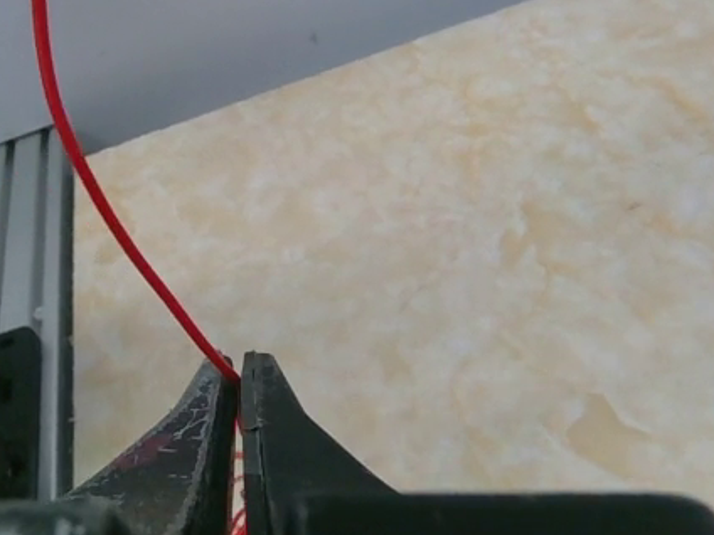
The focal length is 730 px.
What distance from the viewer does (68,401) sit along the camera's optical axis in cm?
38.4

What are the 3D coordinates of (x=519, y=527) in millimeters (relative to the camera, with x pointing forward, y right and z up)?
(35, 7, -12)

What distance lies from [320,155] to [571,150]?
151 millimetres

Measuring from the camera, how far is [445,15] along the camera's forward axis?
58.0cm

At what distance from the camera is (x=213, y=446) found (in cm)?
9.2

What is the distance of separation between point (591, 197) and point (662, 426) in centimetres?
13.6

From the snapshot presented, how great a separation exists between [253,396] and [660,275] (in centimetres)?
30.1

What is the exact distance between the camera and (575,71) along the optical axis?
18.80 inches

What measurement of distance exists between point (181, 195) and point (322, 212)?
10.3 cm

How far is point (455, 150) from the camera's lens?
17.79 inches

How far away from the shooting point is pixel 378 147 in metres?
0.47

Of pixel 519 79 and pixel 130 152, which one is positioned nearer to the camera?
pixel 519 79

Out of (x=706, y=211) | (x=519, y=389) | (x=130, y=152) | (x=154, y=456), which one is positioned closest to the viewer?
(x=154, y=456)

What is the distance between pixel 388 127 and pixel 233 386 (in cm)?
37.5

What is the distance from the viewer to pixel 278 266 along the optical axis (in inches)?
16.44

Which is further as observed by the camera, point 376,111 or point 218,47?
point 218,47

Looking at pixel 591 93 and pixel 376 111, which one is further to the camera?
pixel 376 111

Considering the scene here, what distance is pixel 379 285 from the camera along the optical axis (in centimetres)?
39.6

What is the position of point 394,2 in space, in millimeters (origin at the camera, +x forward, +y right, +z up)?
(561, 27, 202)

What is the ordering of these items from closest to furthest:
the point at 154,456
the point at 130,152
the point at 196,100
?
1. the point at 154,456
2. the point at 130,152
3. the point at 196,100

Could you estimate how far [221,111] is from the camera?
0.53 metres

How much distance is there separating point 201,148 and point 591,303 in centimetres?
27.8

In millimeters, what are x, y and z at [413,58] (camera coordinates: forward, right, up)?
(521, 38, 148)
